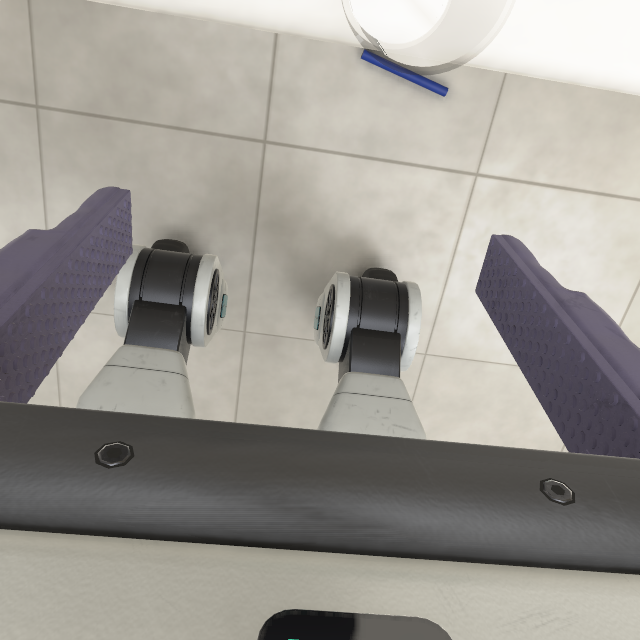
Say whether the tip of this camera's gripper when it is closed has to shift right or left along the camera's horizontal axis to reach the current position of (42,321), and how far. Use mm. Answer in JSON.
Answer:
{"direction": "left", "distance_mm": 61}

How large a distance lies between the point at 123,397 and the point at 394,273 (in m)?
0.601

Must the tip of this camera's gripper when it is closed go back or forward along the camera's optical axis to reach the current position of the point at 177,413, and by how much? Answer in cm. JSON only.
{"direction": "forward", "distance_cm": 38.2}

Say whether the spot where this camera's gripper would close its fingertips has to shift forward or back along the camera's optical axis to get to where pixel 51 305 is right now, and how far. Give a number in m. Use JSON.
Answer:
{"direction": "back", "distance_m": 0.070}

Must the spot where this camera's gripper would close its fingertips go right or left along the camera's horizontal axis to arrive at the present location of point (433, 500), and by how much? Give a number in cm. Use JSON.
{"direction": "right", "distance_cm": 1.7}

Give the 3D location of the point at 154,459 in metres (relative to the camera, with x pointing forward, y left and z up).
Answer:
(0.071, 0.021, -0.018)

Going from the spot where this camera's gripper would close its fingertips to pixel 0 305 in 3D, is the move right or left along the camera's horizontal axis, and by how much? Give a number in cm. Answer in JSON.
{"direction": "left", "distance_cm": 6.4}

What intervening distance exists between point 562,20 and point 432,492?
0.288 m

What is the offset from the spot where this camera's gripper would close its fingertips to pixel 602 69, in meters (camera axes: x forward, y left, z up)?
(0.086, -0.149, 0.102)

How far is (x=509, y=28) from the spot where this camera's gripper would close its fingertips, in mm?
170

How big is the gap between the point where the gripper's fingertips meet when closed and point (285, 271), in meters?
0.942

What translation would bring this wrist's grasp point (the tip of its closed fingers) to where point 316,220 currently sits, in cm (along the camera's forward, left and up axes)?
(88.7, 0.4, 16.5)

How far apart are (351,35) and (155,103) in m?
0.801

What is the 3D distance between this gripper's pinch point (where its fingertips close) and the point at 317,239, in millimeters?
915

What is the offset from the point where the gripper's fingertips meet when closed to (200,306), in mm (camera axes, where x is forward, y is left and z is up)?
(455, 137, -12)

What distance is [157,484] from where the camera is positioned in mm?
68

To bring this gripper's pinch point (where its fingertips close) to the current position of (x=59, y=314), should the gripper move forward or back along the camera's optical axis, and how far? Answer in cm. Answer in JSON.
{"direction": "back", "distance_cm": 6.4}

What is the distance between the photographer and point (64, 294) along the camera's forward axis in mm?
144

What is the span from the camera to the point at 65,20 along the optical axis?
924 millimetres

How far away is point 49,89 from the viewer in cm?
97.3
